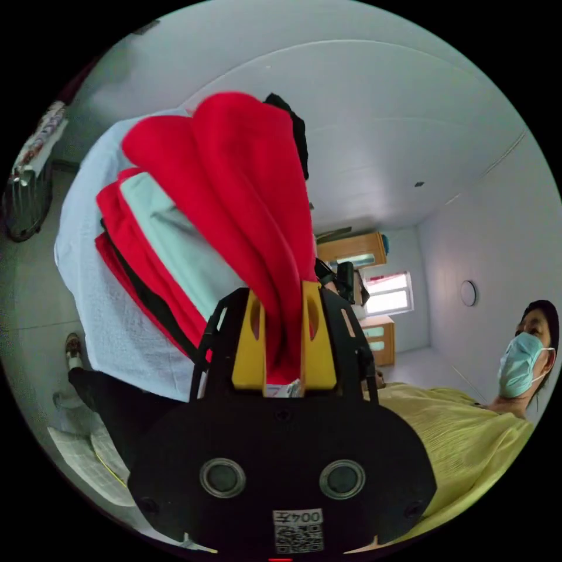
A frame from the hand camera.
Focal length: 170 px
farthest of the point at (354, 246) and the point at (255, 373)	The point at (354, 246)
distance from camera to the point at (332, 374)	0.2 ft
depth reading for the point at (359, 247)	8.8 ft
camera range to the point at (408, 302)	9.6 ft
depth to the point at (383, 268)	9.7 ft
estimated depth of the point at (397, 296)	9.8 ft
